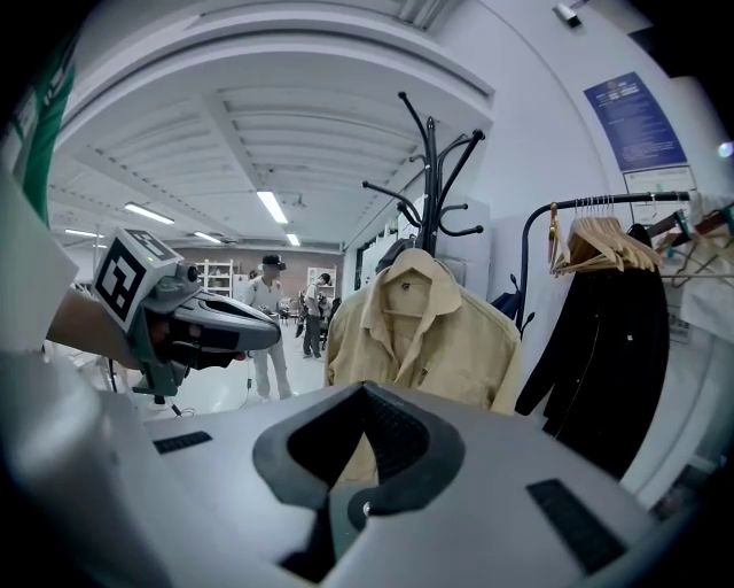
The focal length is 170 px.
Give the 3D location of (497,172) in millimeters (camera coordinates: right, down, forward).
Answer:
(780, -729, 762)

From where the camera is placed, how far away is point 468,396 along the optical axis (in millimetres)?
273

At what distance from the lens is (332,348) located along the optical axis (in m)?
0.525

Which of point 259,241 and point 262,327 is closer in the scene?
point 262,327

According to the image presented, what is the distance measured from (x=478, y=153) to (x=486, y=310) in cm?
127.9

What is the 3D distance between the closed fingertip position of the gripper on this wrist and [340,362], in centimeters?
40.6

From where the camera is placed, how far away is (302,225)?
3.531m

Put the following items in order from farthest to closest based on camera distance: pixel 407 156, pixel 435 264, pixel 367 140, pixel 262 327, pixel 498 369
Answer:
pixel 407 156, pixel 367 140, pixel 435 264, pixel 498 369, pixel 262 327

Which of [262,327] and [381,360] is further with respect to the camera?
[381,360]

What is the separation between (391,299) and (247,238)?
4.762 m

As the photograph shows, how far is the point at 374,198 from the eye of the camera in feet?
8.442

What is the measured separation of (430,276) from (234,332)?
34.4 cm

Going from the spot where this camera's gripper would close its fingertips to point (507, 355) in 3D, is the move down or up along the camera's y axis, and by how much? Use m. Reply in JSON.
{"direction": "down", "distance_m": 0.054}

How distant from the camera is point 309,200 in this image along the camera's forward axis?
2672mm

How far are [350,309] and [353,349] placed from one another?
114 mm

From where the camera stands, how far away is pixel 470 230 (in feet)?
1.284

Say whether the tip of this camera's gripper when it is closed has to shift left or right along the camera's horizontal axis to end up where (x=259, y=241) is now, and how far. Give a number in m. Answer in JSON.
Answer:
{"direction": "left", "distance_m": 2.636}

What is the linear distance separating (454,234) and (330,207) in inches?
120.12

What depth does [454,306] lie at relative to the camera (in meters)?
0.279

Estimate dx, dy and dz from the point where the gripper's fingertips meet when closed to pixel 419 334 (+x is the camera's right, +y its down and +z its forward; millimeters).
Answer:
(107, 23, 211)

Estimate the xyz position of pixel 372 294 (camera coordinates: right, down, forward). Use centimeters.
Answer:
(1.4, -0.1, 41.6)

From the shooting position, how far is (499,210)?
782 mm

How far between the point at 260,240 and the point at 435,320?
15.272 feet

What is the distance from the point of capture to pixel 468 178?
38.77 inches

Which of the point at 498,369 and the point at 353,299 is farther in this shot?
the point at 353,299

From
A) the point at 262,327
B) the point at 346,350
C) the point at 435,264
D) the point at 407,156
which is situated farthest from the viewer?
the point at 407,156

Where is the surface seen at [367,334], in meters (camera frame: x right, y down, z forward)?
(0.003, 0.103, 0.439)
